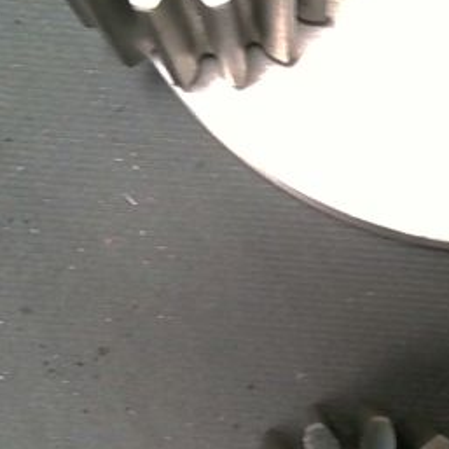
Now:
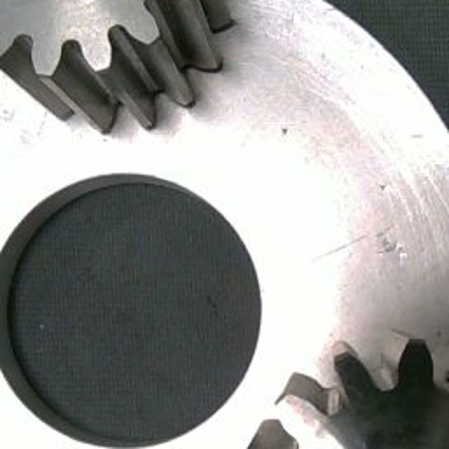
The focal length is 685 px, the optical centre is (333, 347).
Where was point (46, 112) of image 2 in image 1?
out of view
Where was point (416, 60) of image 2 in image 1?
out of view
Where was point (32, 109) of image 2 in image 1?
out of view
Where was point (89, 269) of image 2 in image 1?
out of view
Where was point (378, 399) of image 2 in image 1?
on the gripper
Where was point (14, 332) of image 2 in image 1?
out of view
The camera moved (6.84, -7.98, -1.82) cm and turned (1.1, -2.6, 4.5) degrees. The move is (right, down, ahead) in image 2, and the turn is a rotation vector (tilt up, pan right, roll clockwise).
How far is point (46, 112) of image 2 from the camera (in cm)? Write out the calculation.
Match in image 1: out of view, so can't triangulate
Depth by eye ≈ 12.6 cm
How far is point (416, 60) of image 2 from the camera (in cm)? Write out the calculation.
Match in image 1: out of view, so can't triangulate
Depth by eye ≈ 13.5 cm
